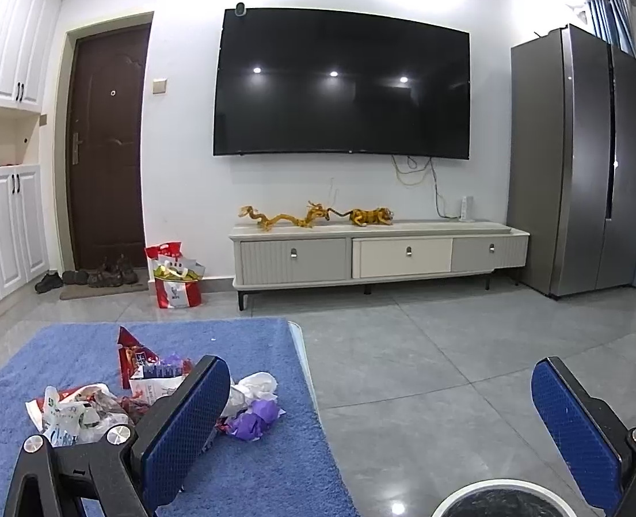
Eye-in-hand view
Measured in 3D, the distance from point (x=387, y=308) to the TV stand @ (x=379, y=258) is 0.28 metres.
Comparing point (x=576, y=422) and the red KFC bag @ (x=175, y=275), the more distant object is the red KFC bag @ (x=175, y=275).
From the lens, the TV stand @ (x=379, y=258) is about 1.93 metres away.
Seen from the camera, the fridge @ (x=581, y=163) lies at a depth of 1.59 metres.
